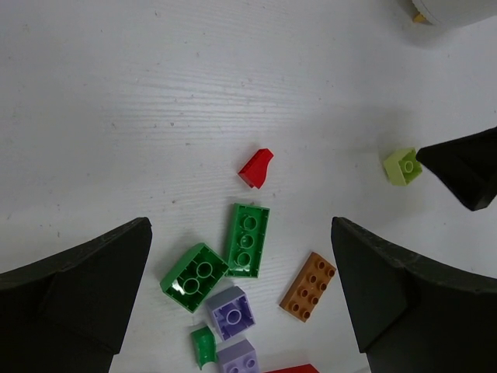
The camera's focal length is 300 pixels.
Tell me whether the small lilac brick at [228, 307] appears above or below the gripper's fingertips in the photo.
below
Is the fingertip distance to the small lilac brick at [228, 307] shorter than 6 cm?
no
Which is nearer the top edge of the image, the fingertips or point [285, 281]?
the fingertips
